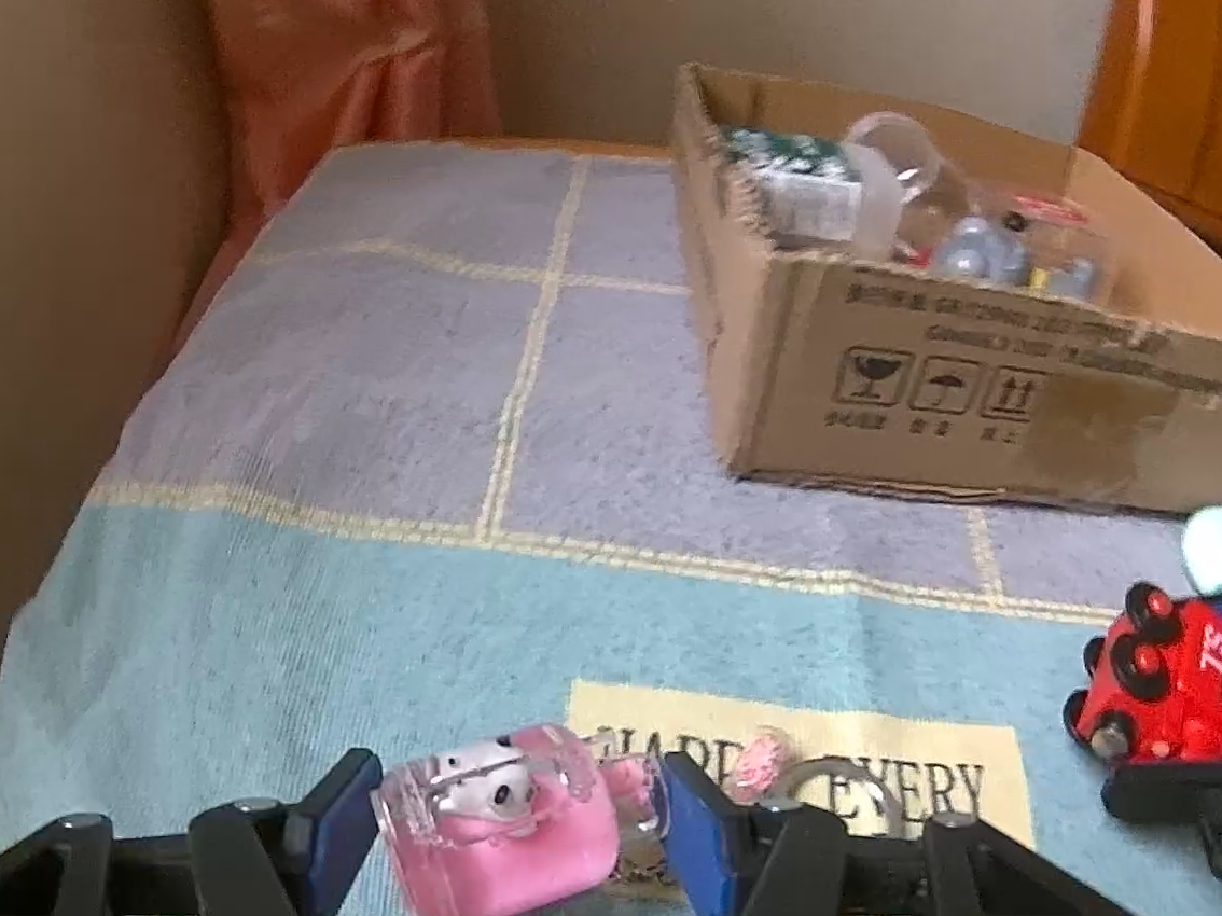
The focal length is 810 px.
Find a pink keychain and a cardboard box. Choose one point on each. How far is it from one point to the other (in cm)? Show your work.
Pink keychain: pixel (497, 829), depth ~ 12.5 cm
Cardboard box: pixel (874, 376), depth ~ 20.3 cm
Offset in the image plane ~ 14.0 cm
Depth offset = 20.3 - 12.5 = 7.8 cm
Straight-line distance = sqrt(offset in the image plane**2 + depth offset**2) = sqrt(14.0**2 + 7.8**2) = 16.0 cm
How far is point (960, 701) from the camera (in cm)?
18.8
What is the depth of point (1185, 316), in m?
0.27
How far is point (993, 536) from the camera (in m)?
0.23
